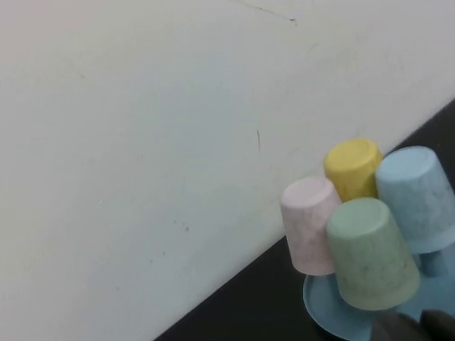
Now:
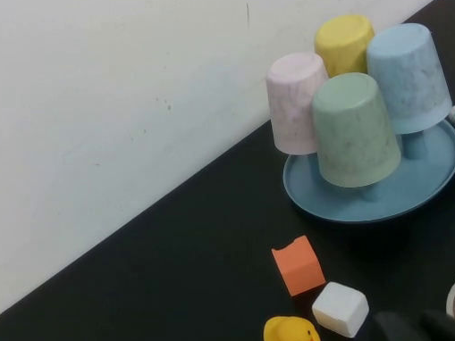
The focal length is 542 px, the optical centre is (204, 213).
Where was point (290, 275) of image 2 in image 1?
out of view
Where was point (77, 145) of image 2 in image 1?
[97, 270]
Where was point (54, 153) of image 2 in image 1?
[75, 279]
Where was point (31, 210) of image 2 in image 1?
[51, 337]
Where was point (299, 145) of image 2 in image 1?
[316, 266]
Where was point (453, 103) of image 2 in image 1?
out of view
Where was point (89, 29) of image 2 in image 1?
[110, 162]
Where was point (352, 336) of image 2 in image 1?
out of view
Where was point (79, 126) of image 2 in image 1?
[99, 252]
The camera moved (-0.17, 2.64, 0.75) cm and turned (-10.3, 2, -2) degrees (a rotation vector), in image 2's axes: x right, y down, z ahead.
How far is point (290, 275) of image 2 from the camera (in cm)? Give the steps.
In image 1: out of view, so can't triangulate
Depth by eye ≈ 48.3 cm
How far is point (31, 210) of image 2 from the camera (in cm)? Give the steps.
In image 1: (51, 337)
Lens distortion: small
Corrected for the turn = (51, 337) rotated by (10.3, -2, 2) degrees = (32, 233)
Shift in y = 233 − 210 = 23 px
Pixels from centre = 233 − 213 = 20 px
Depth = (focal length × move down − pixels from centre × move ahead) / shift = (542 × 2.64 − 20 × 0.75) / 23 = (1430.88 − 15) / 23 = 1415.88 / 23 = 61.6 cm
